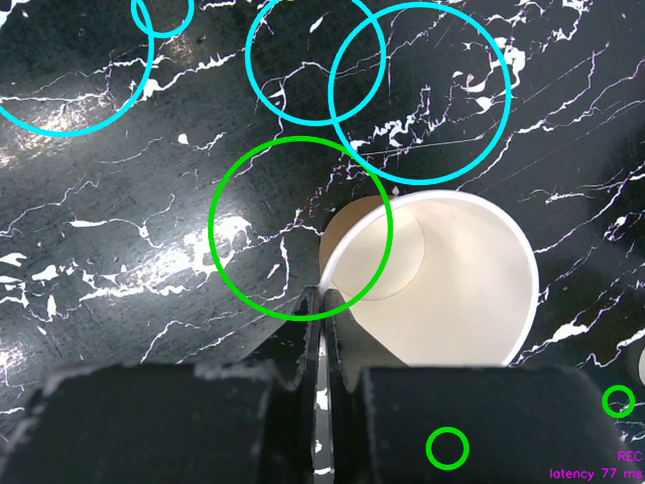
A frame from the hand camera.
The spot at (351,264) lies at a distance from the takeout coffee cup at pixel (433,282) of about 47 millimeters.
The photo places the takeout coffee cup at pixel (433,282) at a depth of 210 millimeters.
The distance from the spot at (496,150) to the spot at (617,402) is 229 millimeters.
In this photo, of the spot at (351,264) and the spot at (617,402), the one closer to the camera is the spot at (351,264).
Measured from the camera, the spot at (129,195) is 220 millimeters away.
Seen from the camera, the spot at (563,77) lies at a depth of 238 millimeters.
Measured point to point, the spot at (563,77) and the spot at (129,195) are 266 millimeters apart.
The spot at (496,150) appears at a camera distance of 243 millimeters.
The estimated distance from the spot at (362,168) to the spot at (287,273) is 78 millimeters.
